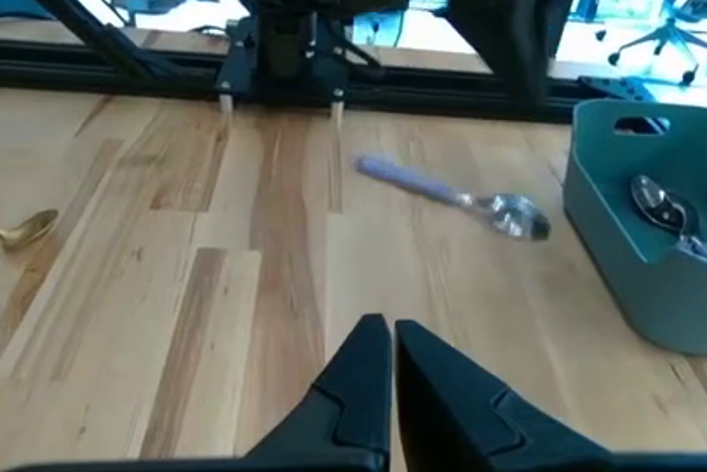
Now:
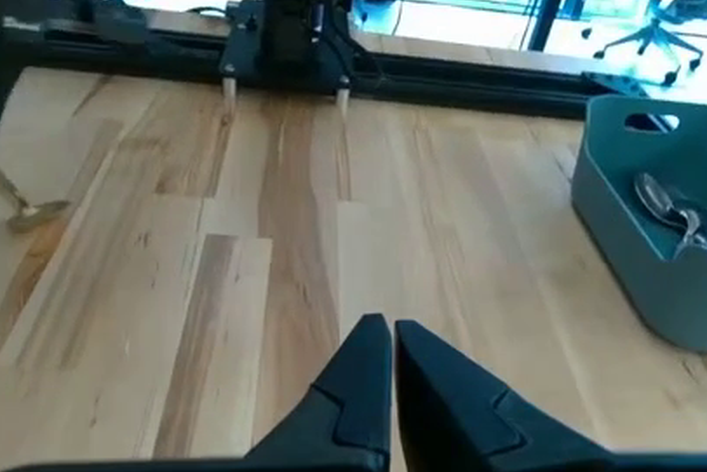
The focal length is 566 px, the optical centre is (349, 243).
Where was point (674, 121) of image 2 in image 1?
[666, 123]
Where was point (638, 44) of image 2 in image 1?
[654, 44]
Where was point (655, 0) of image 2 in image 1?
[669, 0]
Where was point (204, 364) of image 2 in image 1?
[190, 374]
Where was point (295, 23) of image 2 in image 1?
[289, 38]
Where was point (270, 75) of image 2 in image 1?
[265, 90]
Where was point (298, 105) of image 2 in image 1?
[294, 118]
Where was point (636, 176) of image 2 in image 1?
[633, 179]
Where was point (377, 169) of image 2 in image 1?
[368, 180]
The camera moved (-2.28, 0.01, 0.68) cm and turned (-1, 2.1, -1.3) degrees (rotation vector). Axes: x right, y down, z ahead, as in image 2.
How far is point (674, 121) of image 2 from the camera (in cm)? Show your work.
Match in image 1: (666, 123)
Lens distortion: small
Corrected for the turn = (666, 123) rotated by (1, -2.1, 1.3) degrees = (643, 122)
Parallax in x = 643 − 674 = -31 px
Pixels from centre = 643 − 349 = 294 px
Depth = (focal length × move right − pixels from centre × move ahead) / parallax = (566 × (-2.28) − 294 × 0.68) / (-31) = (-1290.48 − 199.92) / (-31) = -1490.4 / (-31) = 48.1 cm
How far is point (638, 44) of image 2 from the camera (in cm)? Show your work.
Match in image 1: (654, 44)
Lens distortion: small
Corrected for the turn = (654, 44) rotated by (1, -2.1, 1.3) degrees = (634, 43)
Parallax in x = 634 − 638 = -4 px, too small to triangulate
Depth ≈ 328.9 cm
